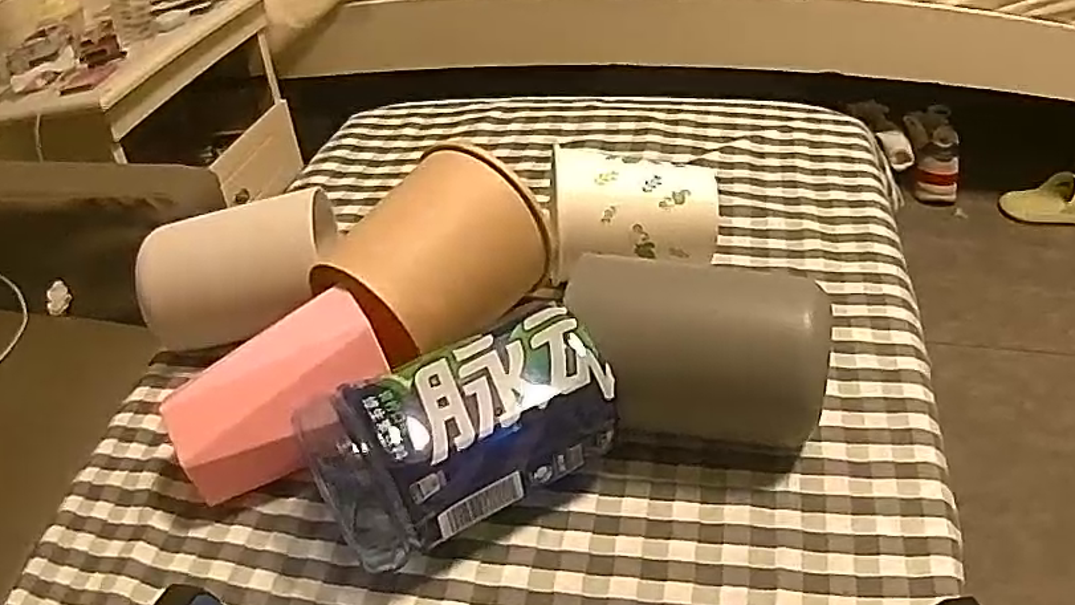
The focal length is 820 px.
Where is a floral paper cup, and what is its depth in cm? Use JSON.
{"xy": [636, 206], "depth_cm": 39.0}
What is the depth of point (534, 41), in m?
1.31
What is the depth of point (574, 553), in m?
0.30
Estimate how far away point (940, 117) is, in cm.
137.1
